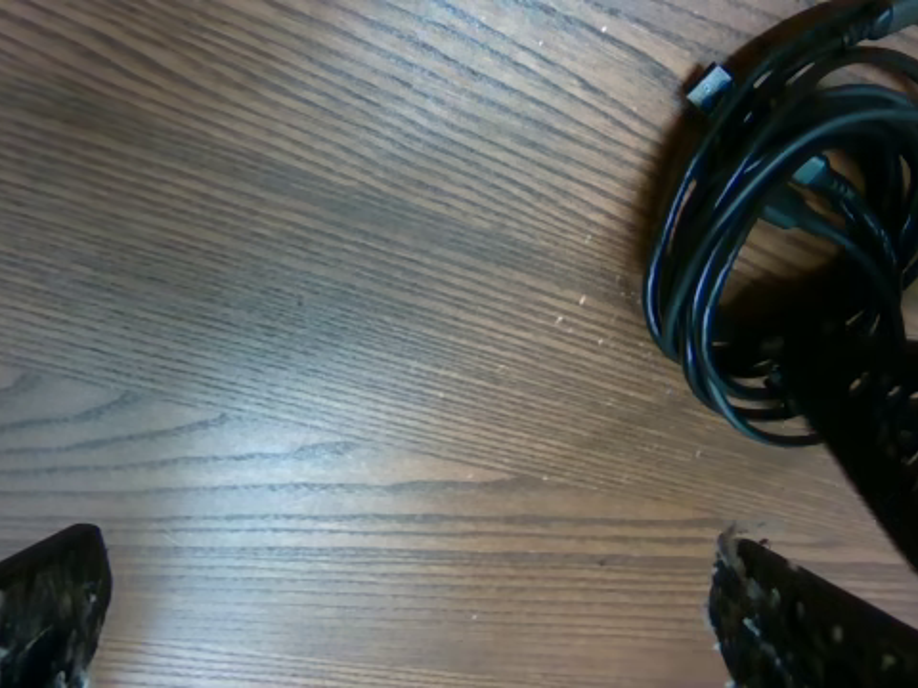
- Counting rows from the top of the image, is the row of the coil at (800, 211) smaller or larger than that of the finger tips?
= smaller
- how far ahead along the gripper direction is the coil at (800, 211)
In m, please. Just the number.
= 0.133
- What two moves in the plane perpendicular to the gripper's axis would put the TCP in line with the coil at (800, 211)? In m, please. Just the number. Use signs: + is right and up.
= [0.127, 0.022]
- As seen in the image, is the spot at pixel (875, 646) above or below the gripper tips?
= below
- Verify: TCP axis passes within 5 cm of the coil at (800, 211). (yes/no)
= no
